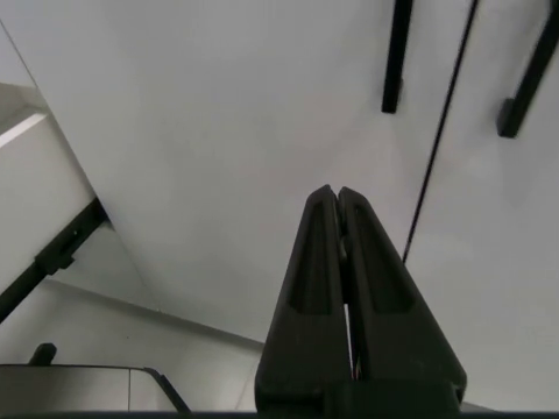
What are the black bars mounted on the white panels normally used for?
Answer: Pulling doors open
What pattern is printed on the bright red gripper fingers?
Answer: The gripper fingers are plain black, not bright red with a printed pattern.
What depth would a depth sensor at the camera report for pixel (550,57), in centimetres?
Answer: ~18.4 centimeters
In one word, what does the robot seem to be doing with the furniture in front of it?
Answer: Opening
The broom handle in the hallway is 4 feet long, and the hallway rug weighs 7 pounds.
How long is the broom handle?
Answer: The broom handle is 4 feet long.
